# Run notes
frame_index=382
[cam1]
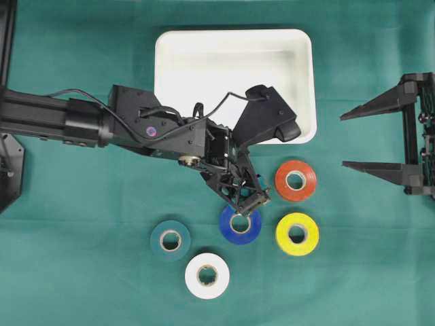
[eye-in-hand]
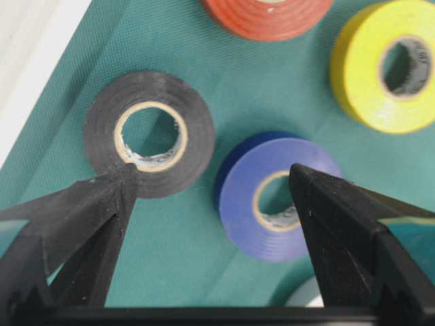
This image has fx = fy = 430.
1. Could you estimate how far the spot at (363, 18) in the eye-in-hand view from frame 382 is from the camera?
roughly 9.2 inches
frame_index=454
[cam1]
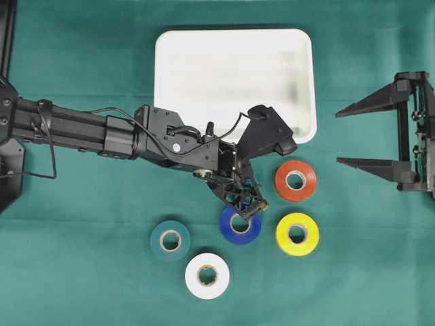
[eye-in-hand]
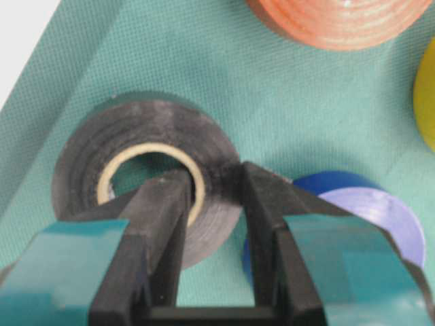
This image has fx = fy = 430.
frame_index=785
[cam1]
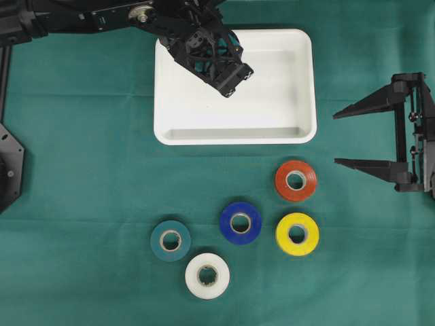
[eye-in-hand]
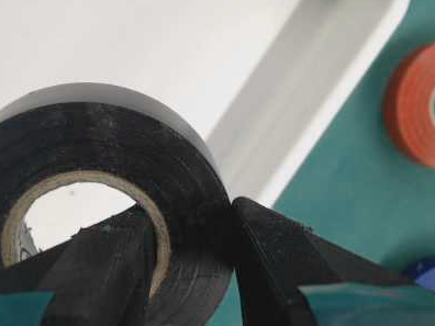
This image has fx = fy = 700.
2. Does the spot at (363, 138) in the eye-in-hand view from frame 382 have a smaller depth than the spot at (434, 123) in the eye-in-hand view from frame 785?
yes
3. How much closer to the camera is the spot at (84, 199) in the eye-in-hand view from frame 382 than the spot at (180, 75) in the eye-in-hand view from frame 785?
10.1 inches
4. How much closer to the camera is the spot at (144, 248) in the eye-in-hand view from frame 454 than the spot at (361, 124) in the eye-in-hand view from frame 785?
13.0 inches
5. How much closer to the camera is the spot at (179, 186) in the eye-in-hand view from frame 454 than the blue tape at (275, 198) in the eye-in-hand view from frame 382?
6.2 inches
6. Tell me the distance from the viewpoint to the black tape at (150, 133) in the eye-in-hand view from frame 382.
roughly 9.5 inches
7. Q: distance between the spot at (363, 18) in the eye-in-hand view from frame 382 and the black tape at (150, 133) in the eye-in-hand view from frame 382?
roughly 5.2 inches
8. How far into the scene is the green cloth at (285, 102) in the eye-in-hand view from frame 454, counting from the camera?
roughly 6.7 inches
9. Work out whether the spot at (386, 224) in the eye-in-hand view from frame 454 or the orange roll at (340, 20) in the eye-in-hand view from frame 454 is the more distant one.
the orange roll at (340, 20) in the eye-in-hand view from frame 454
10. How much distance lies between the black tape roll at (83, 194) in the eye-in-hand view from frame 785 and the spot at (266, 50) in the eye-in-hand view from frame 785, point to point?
roughly 5.0 inches
